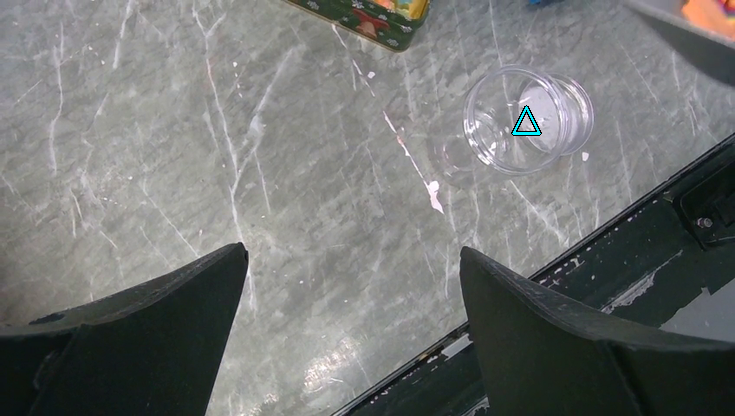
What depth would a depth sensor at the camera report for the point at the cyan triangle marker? 38.9cm
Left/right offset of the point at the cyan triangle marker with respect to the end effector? Right 17.1cm
